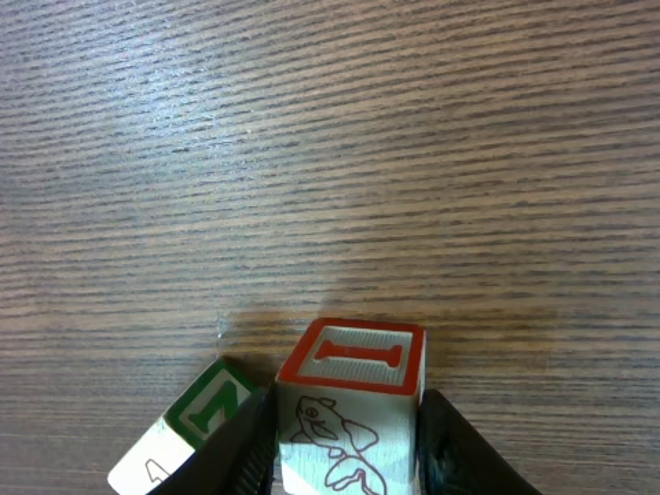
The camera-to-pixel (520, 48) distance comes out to 91 mm.
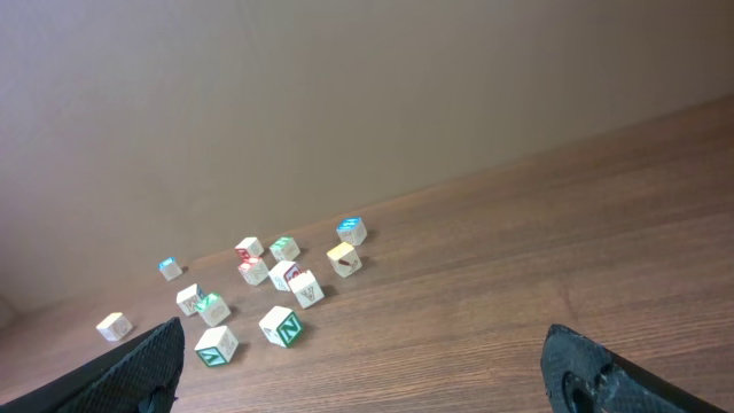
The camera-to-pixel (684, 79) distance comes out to 511 mm.
